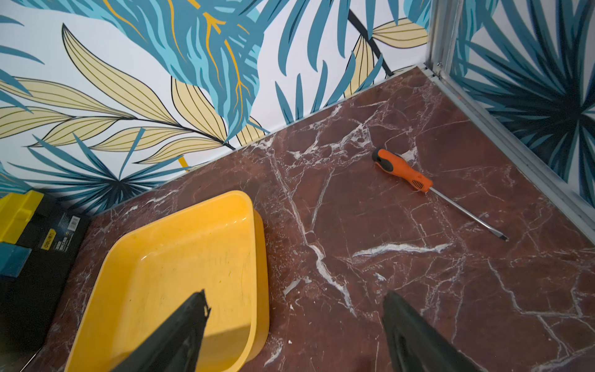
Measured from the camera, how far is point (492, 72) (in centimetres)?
36.3

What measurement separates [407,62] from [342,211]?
1.219ft

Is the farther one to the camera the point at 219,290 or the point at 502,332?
the point at 219,290

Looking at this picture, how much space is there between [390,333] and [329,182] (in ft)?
1.047

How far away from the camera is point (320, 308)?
0.303 m

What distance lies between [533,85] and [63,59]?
31.15 inches

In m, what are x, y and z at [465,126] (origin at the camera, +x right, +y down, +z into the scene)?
(0.291, -0.088, 0.350)

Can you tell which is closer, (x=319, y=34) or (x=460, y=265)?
(x=460, y=265)

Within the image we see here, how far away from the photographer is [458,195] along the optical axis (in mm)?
305

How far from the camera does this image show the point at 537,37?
0.276 meters

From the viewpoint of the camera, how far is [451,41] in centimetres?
42.8

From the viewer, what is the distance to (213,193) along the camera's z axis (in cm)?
51.0

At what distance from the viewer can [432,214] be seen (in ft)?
1.006

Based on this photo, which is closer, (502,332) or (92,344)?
(502,332)

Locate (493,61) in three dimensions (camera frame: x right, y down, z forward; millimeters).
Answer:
(341, -191, 354)

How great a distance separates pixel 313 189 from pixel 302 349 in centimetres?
23.7

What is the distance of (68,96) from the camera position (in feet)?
1.434

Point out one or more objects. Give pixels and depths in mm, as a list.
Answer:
- box (180, 274): 421 mm
